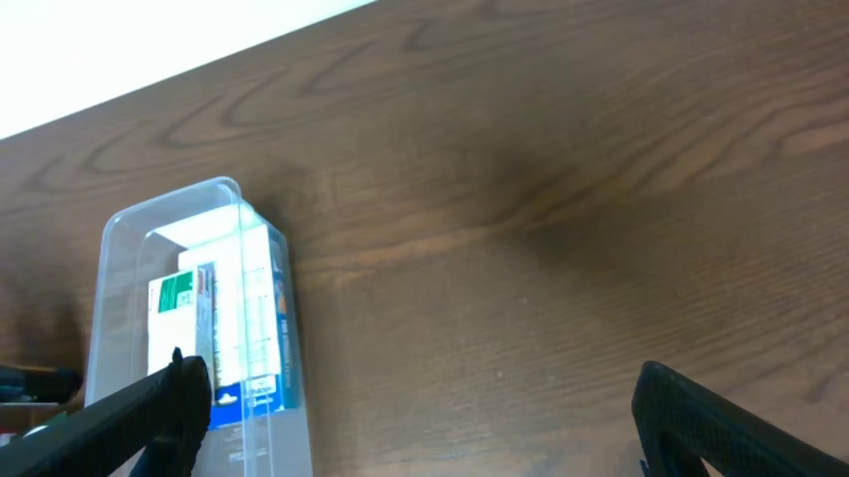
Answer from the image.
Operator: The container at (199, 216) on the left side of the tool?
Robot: Yep.
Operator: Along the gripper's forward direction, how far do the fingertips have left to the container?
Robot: Measured along the approach axis, the fingertips are short of the container by 11.9 inches.
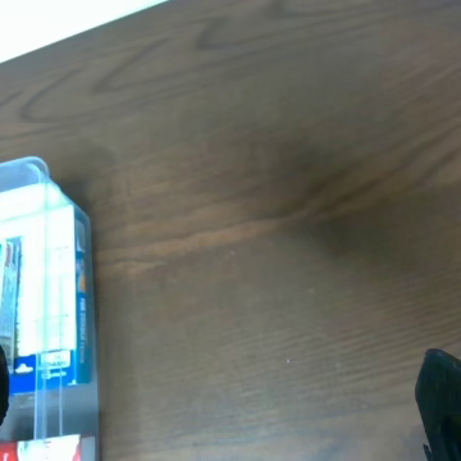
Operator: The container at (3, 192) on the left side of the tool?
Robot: Yep.
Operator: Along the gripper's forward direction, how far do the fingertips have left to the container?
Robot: Measured along the approach axis, the fingertips are short of the container by 11.7 inches.
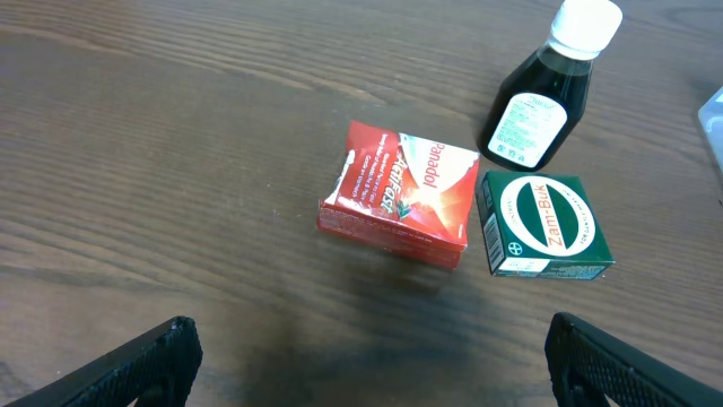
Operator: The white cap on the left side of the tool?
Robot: Nope.
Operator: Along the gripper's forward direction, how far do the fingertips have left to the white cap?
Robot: Measured along the approach axis, the fingertips are short of the white cap by 5.5 inches.
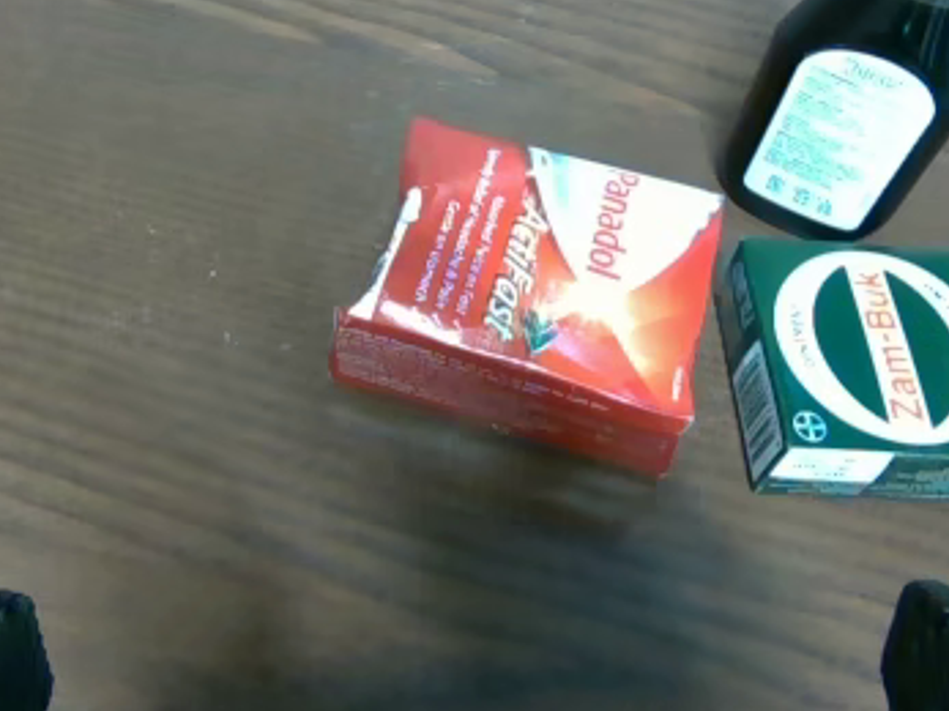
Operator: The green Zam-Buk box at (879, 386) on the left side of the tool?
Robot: Nope.
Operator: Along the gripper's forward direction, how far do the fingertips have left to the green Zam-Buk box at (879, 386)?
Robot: Measured along the approach axis, the fingertips are short of the green Zam-Buk box at (879, 386) by 4.4 inches.
